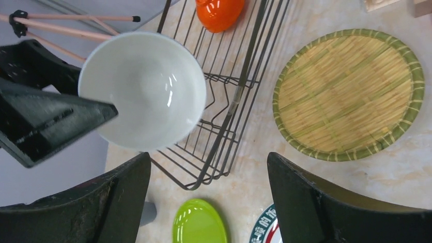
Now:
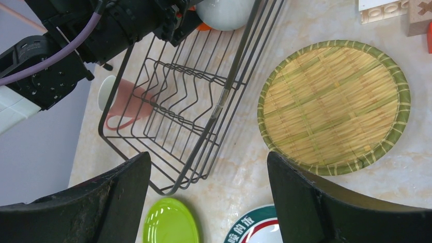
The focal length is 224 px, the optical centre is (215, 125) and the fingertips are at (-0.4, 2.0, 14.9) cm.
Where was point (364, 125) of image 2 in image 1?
[379, 108]
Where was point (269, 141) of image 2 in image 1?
[286, 134]
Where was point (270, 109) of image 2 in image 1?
[285, 104]
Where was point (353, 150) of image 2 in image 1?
[371, 133]
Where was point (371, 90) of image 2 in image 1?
[383, 73]
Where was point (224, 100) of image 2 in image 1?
[239, 96]
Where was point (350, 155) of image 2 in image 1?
[368, 139]
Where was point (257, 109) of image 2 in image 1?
[272, 105]
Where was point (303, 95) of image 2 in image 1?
[316, 87]
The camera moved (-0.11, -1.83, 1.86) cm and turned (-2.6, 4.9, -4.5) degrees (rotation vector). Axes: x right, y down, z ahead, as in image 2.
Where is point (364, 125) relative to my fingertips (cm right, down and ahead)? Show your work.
In image 1: (379, 108)
Lens distortion: small
Corrected for the turn = (379, 108) rotated by (2.6, -4.9, 4.5) degrees = (353, 111)
Parallax in y = 111 - 125 = -14 px
Pixels from centre = 111 - 125 = -14 px
Depth = (focal length × move down - pixels from centre × move ahead) / parallax = (224 × (-1.83) - (-14) × 1.86) / (-14) = (-409.92 - (-26.04)) / (-14) = -383.88 / (-14) = 27.4 cm
Right of the camera ≈ 18.4 cm
Down from the camera ≈ 0.0 cm
From the fingertips = (right, down, depth) - fingertips = (18.4, 0.0, 27.4) - (-0.4, 2.0, 14.9) = (18.8, -2.0, 12.5) cm
Between the fingers? no
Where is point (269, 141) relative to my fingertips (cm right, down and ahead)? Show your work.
In image 1: (286, 134)
Lens distortion: small
Corrected for the turn = (286, 134) rotated by (2.6, -4.9, 4.5) degrees = (265, 128)
Parallax in y = 128 - 141 = -13 px
Pixels from centre = 128 - 125 = 3 px
Depth = (focal length × move down - pixels from centre × move ahead) / parallax = (224 × (-1.83) - 3 × 1.86) / (-13) = (-409.92 - 5.58) / (-13) = -415.5 / (-13) = 32.0 cm
Right of the camera = (x - centre x) × depth / focal length = (269 - 215) × 32.0 / 224 = 7.7 cm
Down from the camera = (y - centre y) × depth / focal length = (141 - 125) × 32.0 / 224 = 2.3 cm
From the fingertips = (right, down, depth) - fingertips = (7.7, 2.3, 32.0) - (-0.4, 2.0, 14.9) = (8.1, 0.3, 17.1) cm
Between the fingers? no
